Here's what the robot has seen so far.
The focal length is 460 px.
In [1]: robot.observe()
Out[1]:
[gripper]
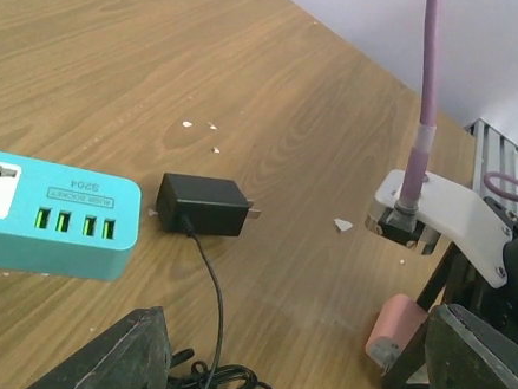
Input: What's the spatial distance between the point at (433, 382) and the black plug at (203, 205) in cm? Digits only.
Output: 20.2
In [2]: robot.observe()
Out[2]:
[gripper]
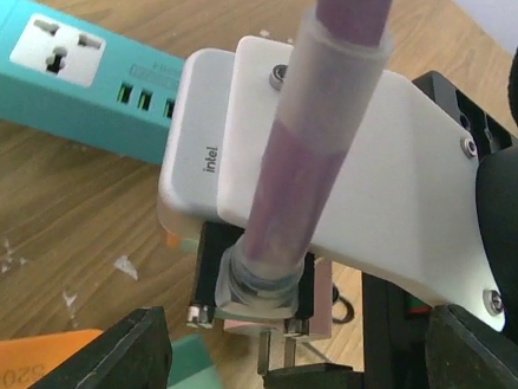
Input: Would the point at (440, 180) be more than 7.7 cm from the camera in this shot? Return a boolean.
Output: true
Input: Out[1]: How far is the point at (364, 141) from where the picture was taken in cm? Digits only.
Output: 48.1
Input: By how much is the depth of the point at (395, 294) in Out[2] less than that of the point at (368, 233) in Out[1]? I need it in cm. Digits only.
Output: 27.1
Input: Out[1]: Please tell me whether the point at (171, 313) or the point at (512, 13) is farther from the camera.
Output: point at (512, 13)
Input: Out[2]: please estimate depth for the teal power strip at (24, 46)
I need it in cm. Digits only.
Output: 20.6
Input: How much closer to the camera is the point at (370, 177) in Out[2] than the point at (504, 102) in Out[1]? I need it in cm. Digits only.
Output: 54.0
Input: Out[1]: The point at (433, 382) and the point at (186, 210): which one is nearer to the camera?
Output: point at (433, 382)
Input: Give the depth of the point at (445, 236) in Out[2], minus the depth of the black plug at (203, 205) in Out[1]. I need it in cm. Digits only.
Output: -17.9
